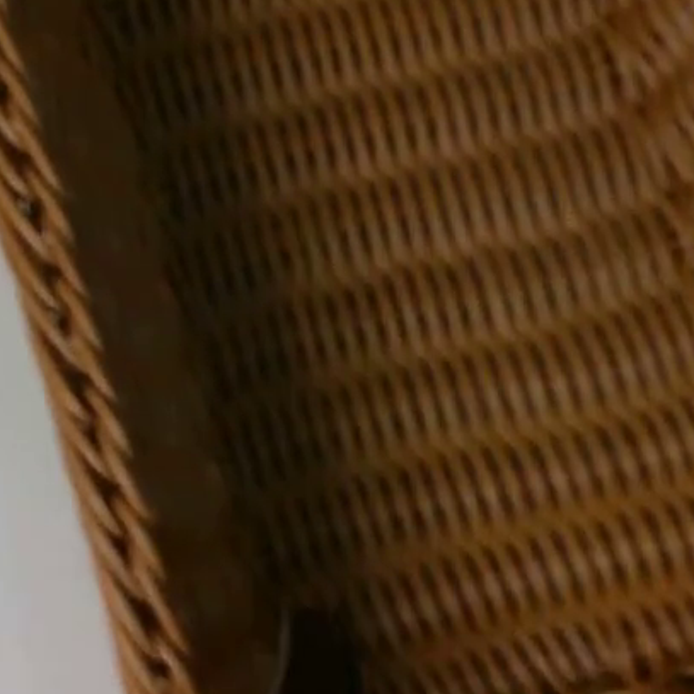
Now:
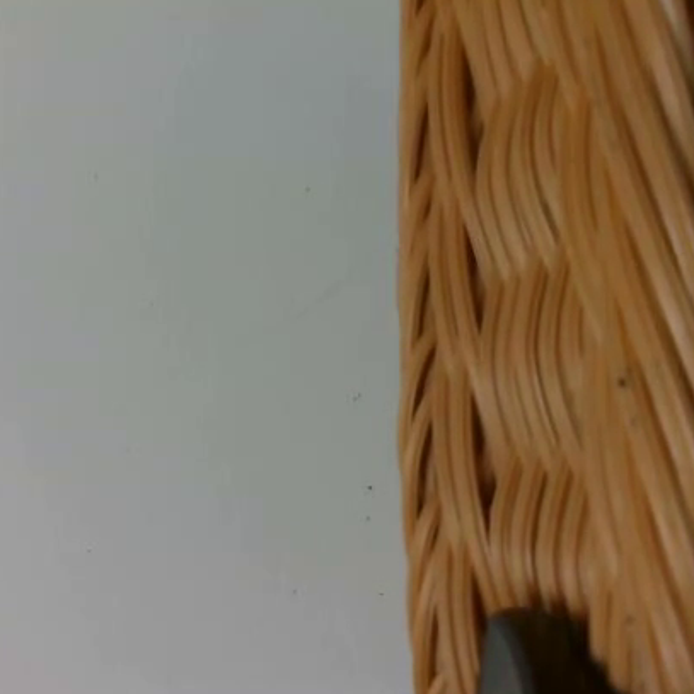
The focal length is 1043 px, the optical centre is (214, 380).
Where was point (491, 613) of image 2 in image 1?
on the gripper
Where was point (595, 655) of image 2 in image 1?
on the gripper
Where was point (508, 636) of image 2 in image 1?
on the gripper
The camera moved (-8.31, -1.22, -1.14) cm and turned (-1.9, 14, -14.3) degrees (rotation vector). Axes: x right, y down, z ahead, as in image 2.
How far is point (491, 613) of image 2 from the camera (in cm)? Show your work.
Same point in image 1: it moves with the camera, so can't triangulate
Depth by eye ≈ 11.2 cm
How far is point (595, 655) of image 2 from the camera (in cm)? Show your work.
Same point in image 1: it moves with the camera, so can't triangulate
Depth by eye ≈ 9.4 cm
